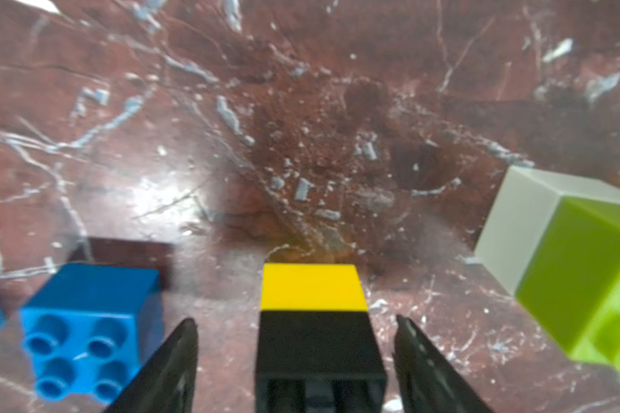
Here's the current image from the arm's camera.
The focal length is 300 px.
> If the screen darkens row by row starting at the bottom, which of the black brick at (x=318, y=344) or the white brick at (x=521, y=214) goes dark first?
The black brick.
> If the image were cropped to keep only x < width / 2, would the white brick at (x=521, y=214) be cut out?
Yes.
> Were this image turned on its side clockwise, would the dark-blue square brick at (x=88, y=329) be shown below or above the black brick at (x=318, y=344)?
Above.
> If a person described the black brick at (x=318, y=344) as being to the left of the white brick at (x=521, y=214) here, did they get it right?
Yes.
